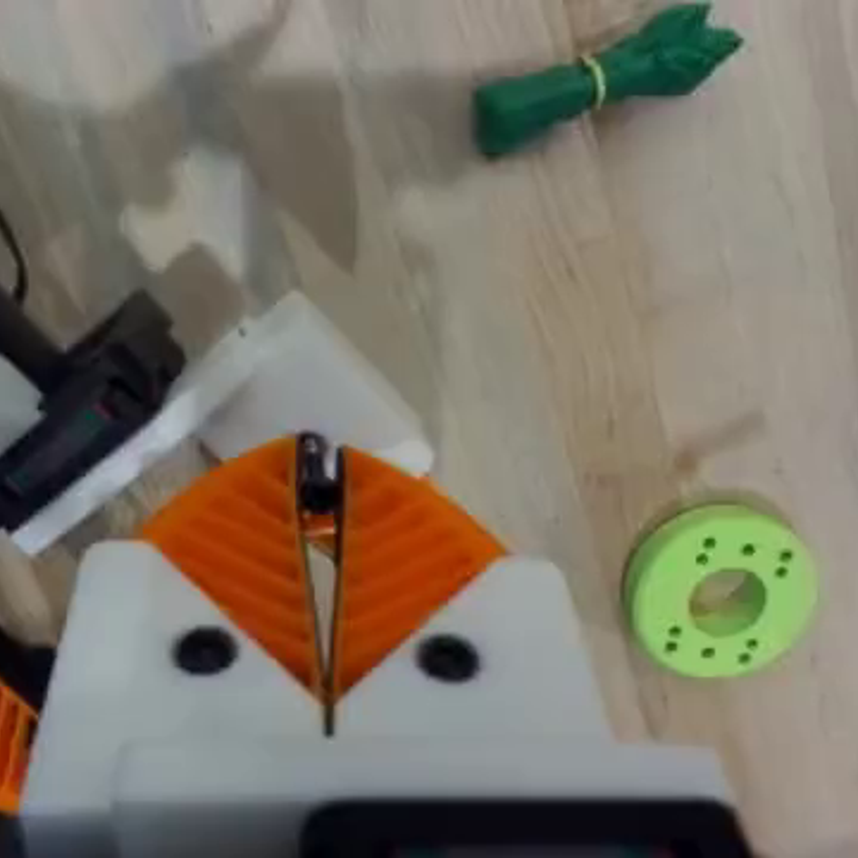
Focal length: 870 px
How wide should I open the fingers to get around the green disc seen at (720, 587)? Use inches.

Approximately 3 in

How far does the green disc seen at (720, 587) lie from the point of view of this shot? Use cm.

Approximately 43 cm

